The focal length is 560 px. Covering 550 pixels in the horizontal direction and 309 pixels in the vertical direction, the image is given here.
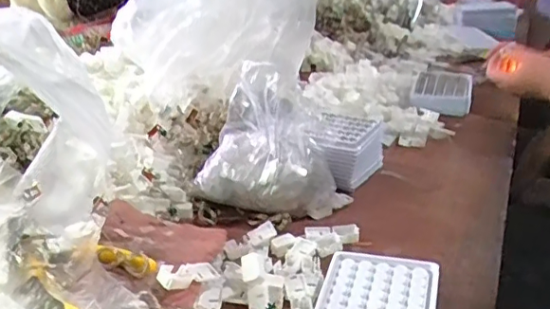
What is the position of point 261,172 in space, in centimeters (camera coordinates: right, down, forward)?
(-1.5, 2.1, 61.7)

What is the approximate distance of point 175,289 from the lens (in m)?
0.453

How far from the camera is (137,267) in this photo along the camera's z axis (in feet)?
1.538

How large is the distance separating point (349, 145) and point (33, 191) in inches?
14.13

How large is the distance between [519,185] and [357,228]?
60.7cm

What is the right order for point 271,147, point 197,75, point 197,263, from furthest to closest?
point 197,75
point 271,147
point 197,263

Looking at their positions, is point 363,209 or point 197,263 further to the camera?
point 363,209

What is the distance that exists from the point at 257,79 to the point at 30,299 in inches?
12.67

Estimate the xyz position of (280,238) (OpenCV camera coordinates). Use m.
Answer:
(0.005, 0.086, 0.571)

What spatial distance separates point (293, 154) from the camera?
61.2 cm

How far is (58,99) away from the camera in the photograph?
42.8 cm

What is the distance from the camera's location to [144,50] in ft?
2.724

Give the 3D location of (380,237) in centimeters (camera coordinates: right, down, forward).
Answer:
(11.2, 8.8, 58.7)

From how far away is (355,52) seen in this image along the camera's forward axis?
1.087 m

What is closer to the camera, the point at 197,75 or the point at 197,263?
the point at 197,263

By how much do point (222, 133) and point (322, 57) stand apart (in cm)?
48.8

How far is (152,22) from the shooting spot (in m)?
0.820

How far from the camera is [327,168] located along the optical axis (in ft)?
2.102

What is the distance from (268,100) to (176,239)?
0.185 meters

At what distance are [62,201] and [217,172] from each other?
170 mm

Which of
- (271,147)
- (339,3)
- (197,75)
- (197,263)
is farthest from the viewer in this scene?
(339,3)

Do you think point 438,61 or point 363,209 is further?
point 438,61

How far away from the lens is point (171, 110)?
0.772 m
